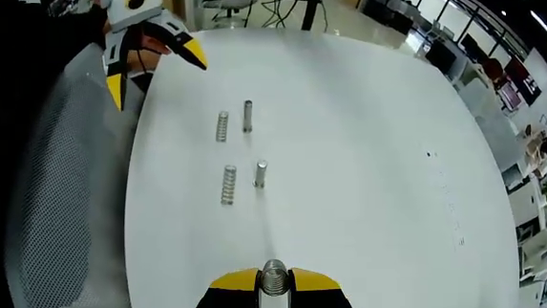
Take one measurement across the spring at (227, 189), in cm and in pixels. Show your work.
Actual span ≈ 5.5 cm
Endpoints: (226, 204), (230, 165)
Span in pixels = √((230 - 226)² + (204 - 165)²) = 39 px
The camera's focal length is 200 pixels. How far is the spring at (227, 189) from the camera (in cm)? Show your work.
Distance = focal length · actual span / span in pixels = 200 · 5.5 / 39 = 28.2 cm
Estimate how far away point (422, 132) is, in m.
0.375
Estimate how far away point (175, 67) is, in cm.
37.1
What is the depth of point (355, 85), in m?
0.402
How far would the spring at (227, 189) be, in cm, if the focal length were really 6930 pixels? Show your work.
Distance = focal length · actual span / span in pixels = 6930 · 5.5 / 39 = 977.3 cm
